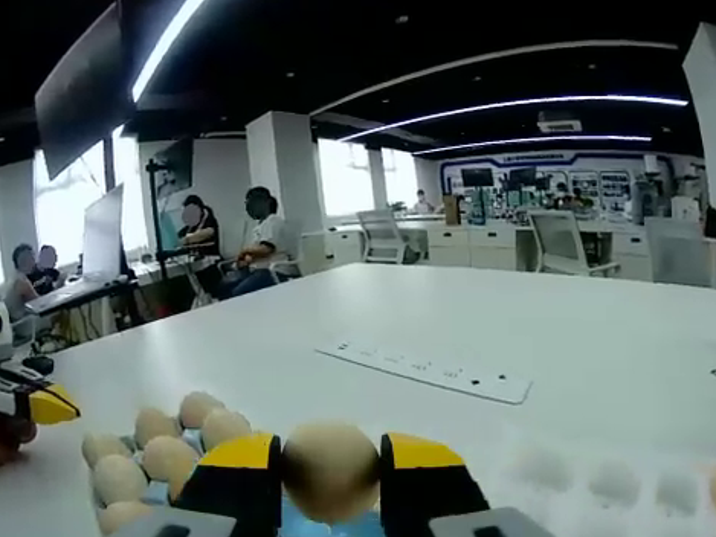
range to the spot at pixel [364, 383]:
342 millimetres
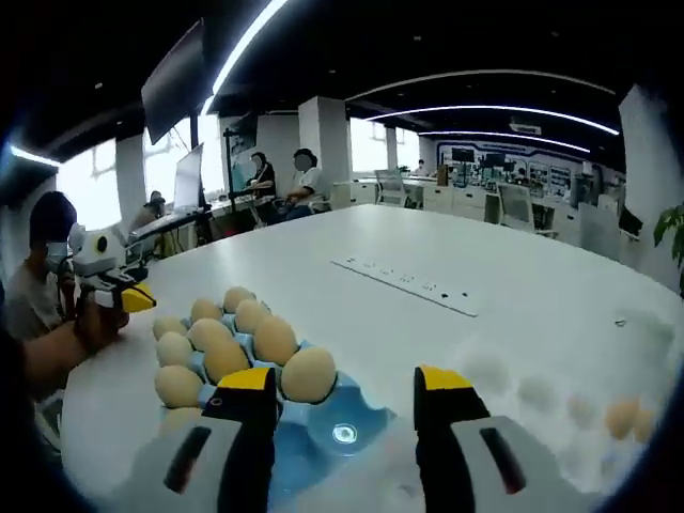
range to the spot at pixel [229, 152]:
1596 millimetres
